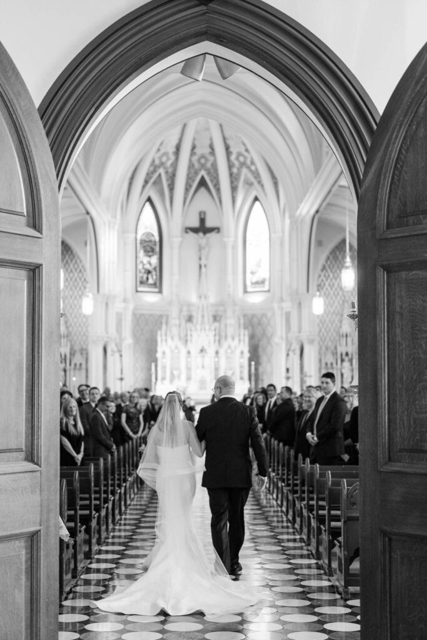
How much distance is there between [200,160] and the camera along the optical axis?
31.2 metres

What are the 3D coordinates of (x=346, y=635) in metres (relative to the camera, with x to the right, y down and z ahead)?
(0.89, 2.12, 5.51)

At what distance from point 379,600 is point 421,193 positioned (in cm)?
213

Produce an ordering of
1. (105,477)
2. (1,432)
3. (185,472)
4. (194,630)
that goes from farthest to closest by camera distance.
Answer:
(105,477) → (185,472) → (194,630) → (1,432)

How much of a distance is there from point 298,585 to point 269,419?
842cm

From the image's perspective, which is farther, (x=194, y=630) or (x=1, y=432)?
(x=194, y=630)

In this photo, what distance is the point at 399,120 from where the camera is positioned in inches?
168

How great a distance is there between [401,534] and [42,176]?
267 centimetres

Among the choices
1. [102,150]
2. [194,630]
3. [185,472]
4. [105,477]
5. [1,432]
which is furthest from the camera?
[102,150]

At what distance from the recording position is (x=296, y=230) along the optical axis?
22922 mm

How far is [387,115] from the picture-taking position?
4336 millimetres

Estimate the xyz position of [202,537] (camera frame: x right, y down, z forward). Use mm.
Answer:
(-122, 2496, 9398)

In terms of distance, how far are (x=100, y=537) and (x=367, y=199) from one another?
5935 millimetres

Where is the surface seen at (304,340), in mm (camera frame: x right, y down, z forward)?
(2693, 622, 24297)

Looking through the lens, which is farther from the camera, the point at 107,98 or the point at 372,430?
the point at 107,98

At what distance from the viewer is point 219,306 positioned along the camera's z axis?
32438 mm

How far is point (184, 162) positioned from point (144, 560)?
24711 millimetres

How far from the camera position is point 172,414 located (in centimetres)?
713

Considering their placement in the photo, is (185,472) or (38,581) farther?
(185,472)

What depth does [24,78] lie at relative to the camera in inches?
216

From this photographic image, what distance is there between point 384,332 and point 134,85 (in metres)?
3.38

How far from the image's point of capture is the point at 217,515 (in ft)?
23.7

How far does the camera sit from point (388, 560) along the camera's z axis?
4.25 metres
